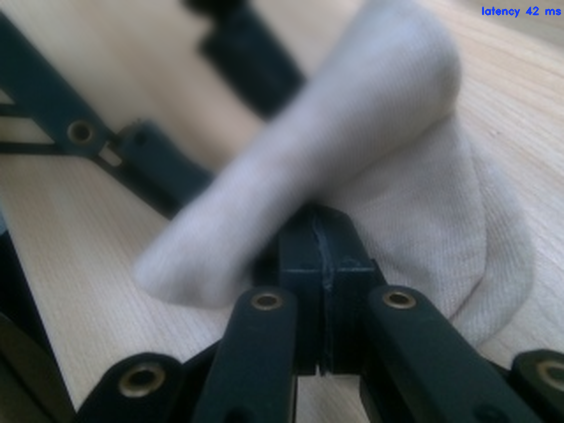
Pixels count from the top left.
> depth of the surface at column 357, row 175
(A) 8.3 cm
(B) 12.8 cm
(A)
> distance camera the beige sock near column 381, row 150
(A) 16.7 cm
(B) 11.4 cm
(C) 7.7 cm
(C)
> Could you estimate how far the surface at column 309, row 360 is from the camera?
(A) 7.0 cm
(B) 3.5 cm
(A)
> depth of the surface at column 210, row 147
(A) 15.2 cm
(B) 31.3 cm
(A)
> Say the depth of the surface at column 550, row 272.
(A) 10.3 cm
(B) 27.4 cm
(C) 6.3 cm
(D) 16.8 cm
(A)
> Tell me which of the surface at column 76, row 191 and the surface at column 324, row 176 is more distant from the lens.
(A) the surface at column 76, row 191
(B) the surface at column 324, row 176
(A)
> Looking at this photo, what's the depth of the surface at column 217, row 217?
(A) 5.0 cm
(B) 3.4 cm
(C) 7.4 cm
(C)
